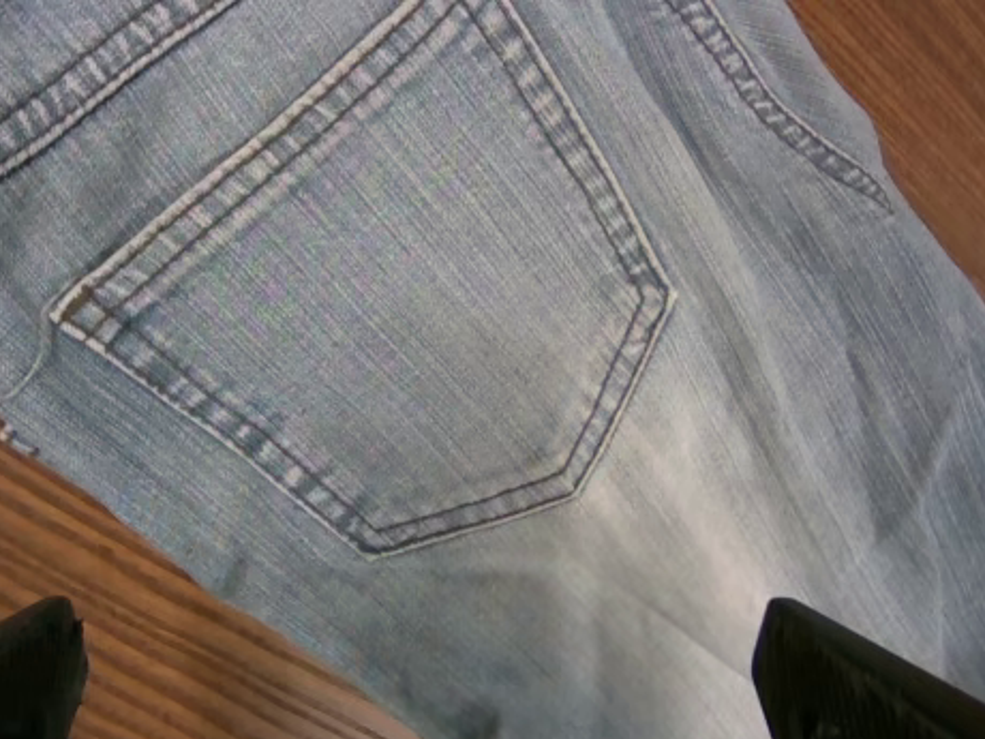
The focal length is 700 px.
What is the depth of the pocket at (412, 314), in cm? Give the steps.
Physical size ≈ 15.0 cm
Edge pixels: (257, 133), (568, 496)
Size in the image = √((568 − 257)² + (496 − 133)²) = 478 px
Distance from the camera = focal length × physical size ÷ size in the image = 700 × 15.0 ÷ 478 = 22.0 cm
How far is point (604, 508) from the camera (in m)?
0.241
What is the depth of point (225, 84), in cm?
18.6
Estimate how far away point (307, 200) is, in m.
0.196
